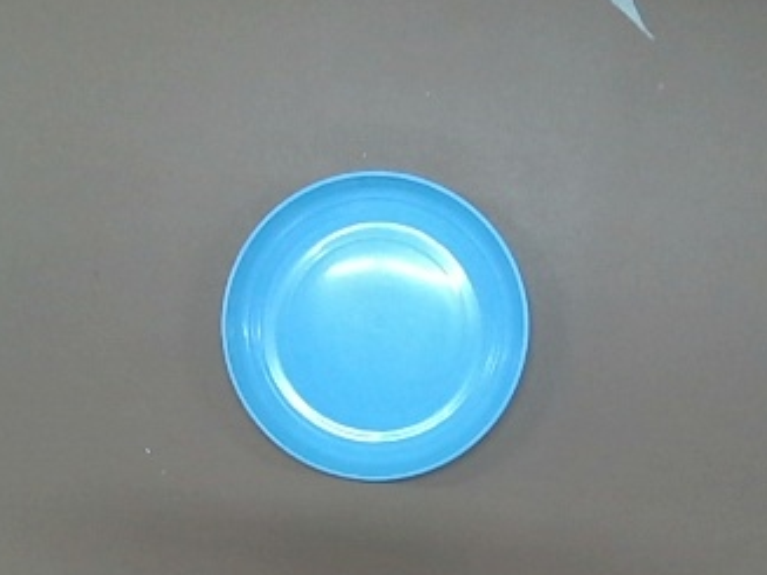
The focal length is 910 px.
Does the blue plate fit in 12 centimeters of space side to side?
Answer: no
